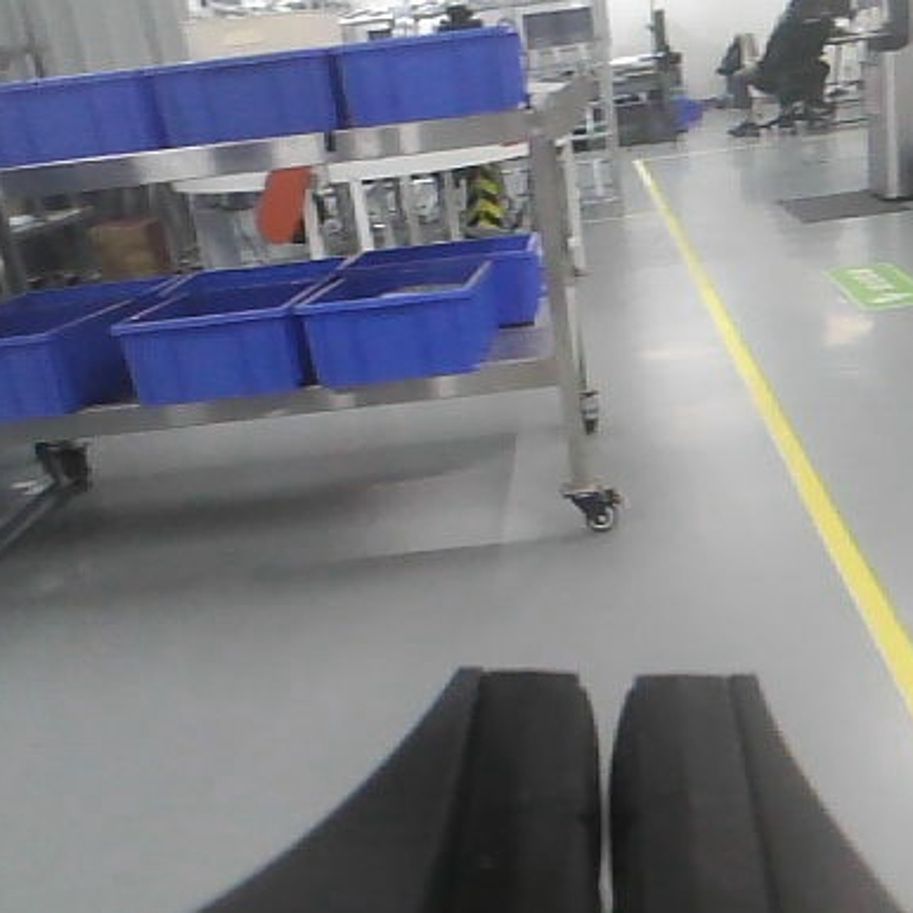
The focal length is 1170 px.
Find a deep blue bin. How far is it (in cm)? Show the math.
Location: (275, 93)
Edge pixels: (159, 108), (333, 89)
Size in pixels = √((333 − 159)² + (108 − 89)²) = 175 px
Actual size ≈ 32.4 cm
Depth = focal length × actual size ÷ size in pixels = 1170 × 32.4 ÷ 175 = 216.6 cm
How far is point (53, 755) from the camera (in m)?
1.923
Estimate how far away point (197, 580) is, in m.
2.540
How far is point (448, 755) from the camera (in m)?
0.098
